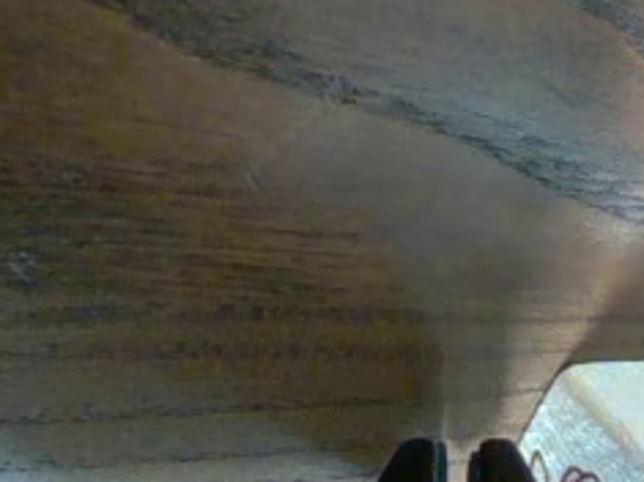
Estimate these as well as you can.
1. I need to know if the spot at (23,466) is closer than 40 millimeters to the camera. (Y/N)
N
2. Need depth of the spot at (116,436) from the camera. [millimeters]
79 millimeters
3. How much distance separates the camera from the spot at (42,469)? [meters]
0.078 meters
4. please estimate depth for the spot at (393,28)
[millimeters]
66 millimeters
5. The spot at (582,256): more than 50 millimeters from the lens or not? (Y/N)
Y
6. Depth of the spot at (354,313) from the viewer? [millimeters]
83 millimeters
